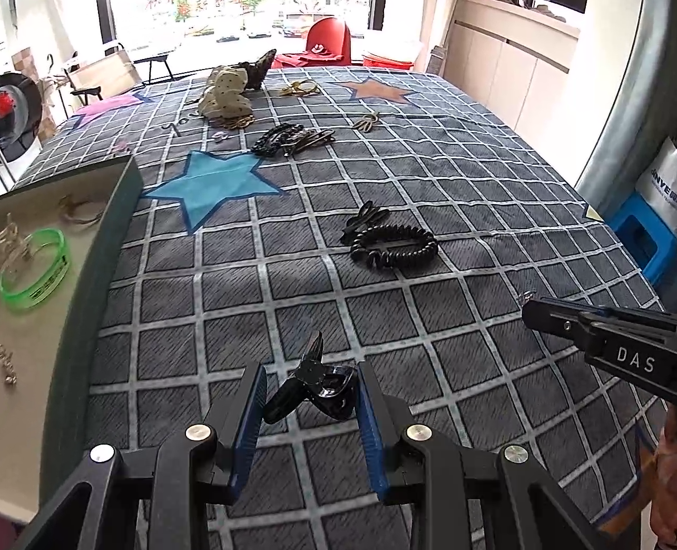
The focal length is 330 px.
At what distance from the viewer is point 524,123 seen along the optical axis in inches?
53.84

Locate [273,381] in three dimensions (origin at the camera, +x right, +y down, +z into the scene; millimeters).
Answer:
(-33, 56, 161)

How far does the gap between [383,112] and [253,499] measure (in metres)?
0.440

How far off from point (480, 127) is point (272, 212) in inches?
14.25

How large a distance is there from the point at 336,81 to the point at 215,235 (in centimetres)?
41.0

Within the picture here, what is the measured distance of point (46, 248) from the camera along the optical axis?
198mm

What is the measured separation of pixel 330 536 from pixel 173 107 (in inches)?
20.78

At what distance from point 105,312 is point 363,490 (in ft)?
0.620

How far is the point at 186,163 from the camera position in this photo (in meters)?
0.287

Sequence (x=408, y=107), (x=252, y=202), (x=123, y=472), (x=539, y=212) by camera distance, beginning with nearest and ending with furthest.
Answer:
(x=123, y=472)
(x=252, y=202)
(x=539, y=212)
(x=408, y=107)

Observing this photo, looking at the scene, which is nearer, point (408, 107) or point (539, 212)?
point (539, 212)

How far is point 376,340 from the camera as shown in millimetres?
183

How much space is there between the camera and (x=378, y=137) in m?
0.348

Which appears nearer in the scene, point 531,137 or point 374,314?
point 374,314

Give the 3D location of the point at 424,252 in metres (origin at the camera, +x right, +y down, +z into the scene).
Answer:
(0.061, -0.016, 0.224)

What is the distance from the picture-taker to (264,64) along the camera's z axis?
404 mm

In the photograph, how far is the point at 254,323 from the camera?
0.183 m

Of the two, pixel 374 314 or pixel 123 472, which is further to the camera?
pixel 374 314

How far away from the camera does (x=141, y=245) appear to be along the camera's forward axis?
21.4 centimetres

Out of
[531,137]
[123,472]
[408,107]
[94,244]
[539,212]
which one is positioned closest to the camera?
[123,472]

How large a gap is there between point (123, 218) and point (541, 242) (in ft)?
1.193

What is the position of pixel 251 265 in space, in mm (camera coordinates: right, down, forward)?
(-58, -7, 211)

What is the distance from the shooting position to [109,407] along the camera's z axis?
0.447 feet
